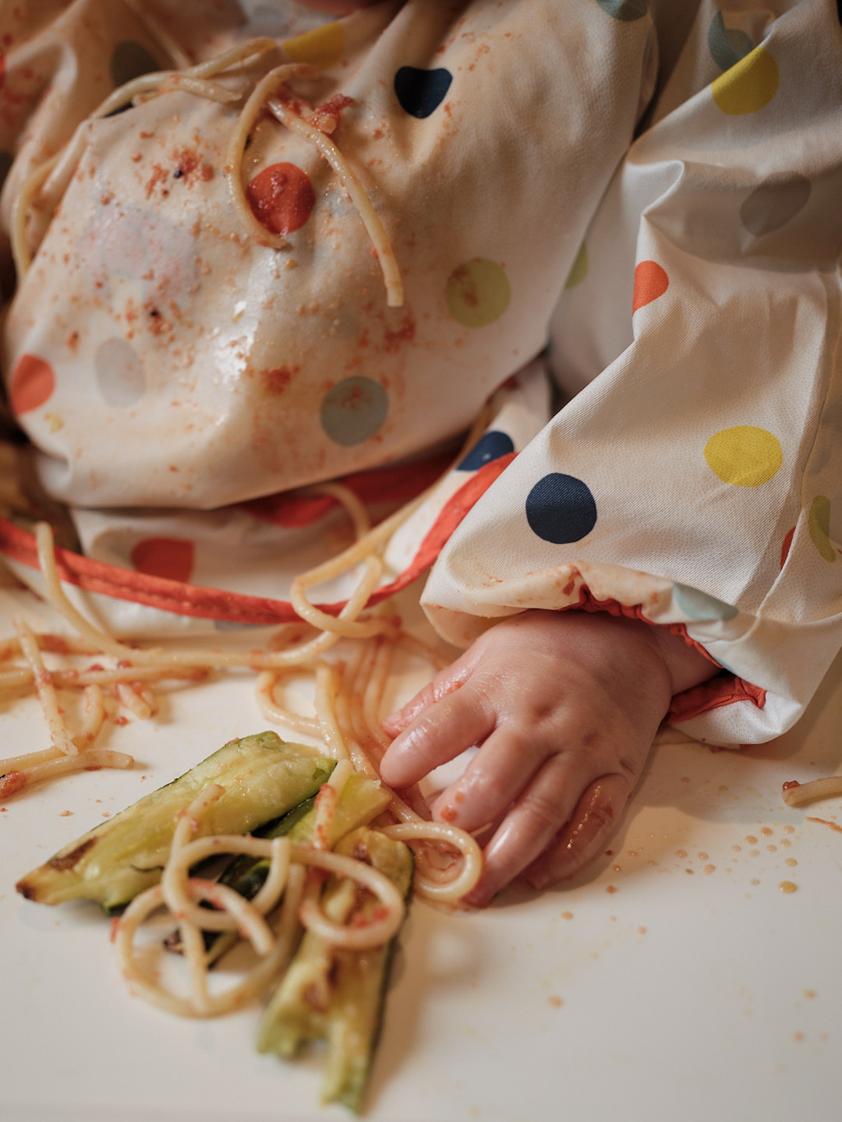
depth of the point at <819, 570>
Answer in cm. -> 33.0 centimeters.
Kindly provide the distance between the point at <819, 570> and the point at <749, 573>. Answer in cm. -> 2.2 centimeters.
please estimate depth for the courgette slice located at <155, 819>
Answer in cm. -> 30.9 centimeters.
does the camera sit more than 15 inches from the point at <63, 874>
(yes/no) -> No.
